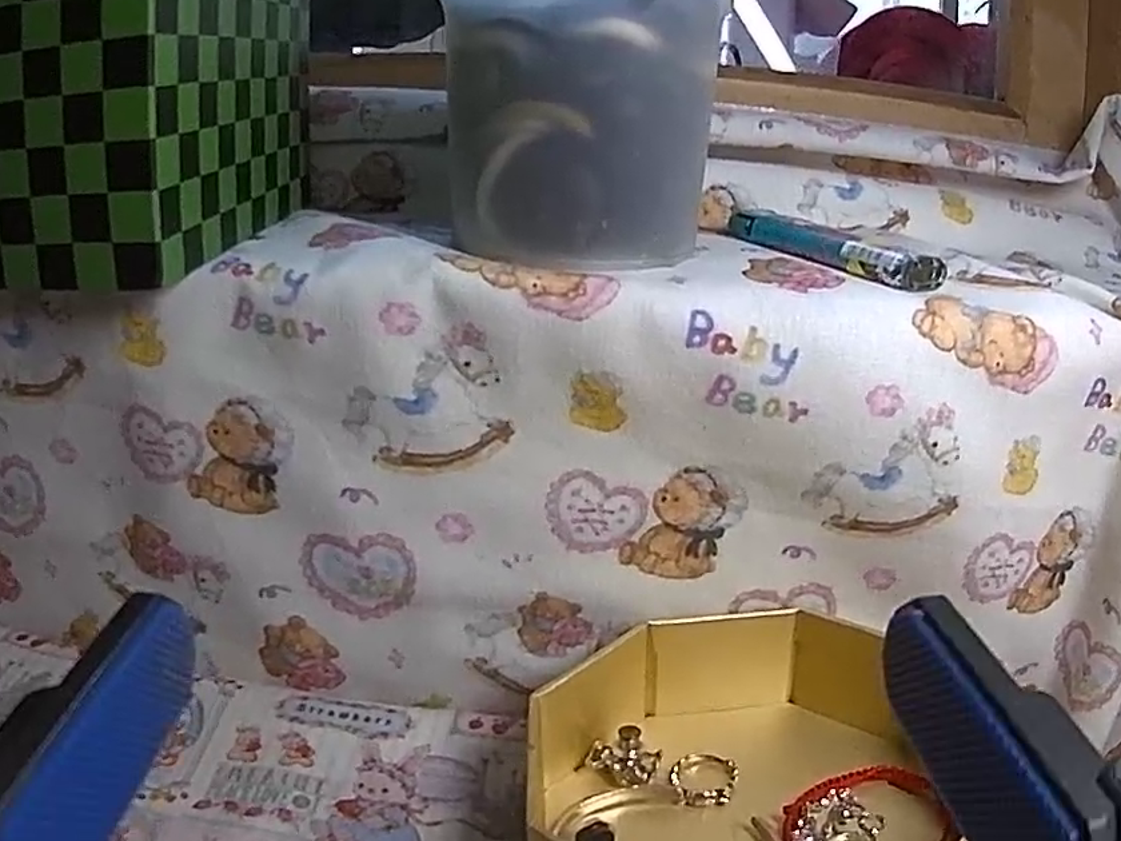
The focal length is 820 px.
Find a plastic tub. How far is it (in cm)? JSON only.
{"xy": [581, 7], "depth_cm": 20.3}
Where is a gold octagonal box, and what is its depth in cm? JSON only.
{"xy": [781, 694], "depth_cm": 24.7}
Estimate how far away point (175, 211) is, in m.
0.198
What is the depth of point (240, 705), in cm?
24.0
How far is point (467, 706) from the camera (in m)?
0.253
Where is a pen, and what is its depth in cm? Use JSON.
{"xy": [914, 272], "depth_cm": 22.1}
